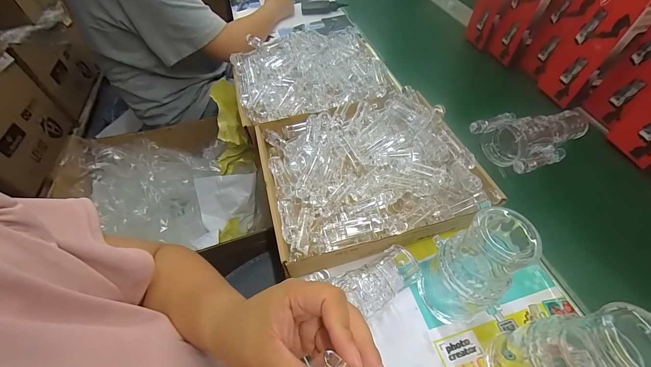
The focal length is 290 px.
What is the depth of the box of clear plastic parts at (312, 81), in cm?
62.4
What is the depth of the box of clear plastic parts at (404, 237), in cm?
46.3
